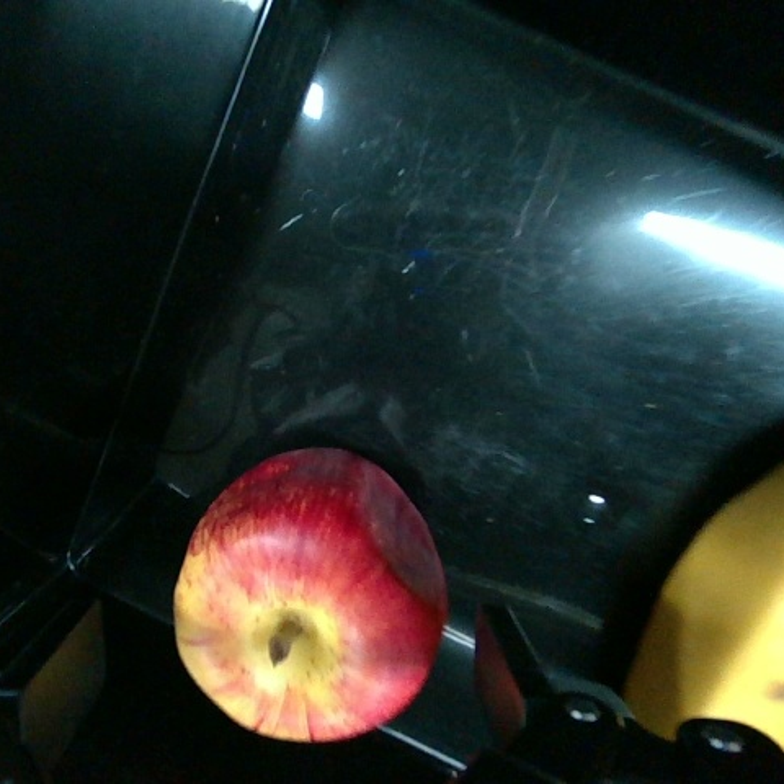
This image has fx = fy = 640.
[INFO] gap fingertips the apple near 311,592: 1.2 in
